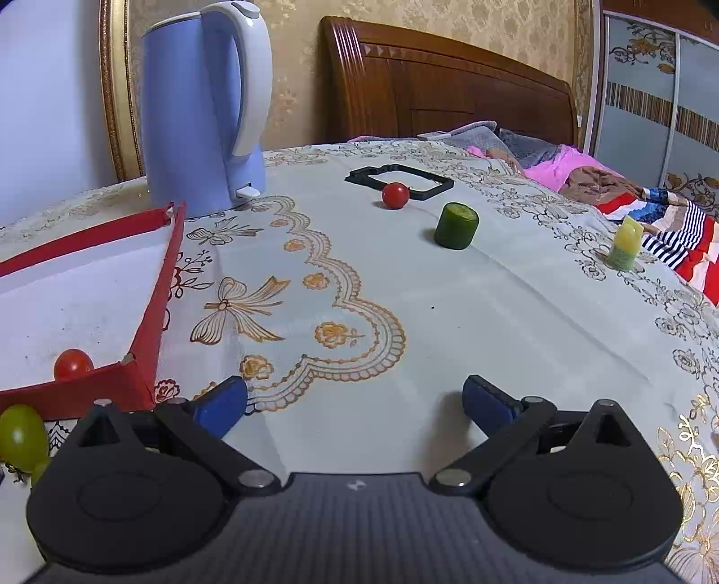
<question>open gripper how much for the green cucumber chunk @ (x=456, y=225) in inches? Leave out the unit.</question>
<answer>1.3</answer>
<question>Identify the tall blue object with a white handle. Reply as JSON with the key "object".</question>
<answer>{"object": "kettle"}</answer>
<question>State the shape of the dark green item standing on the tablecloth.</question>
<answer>It is a short cylinder.</answer>
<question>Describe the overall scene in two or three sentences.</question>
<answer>A black gripper reaches over a table covered with a pale, floral-patterned cloth, where a kettle, a red-edged box and several small food-like items are set out. Behind the table are a carved wooden headboard, patterned wallpaper and a pile of colorful fabrics. A cabinet with decorated sliding doors stands at the right.</answer>
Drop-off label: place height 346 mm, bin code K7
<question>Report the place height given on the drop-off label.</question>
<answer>The place height is 346 mm.</answer>
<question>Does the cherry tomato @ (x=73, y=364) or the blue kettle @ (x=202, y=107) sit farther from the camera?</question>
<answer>blue kettle</answer>
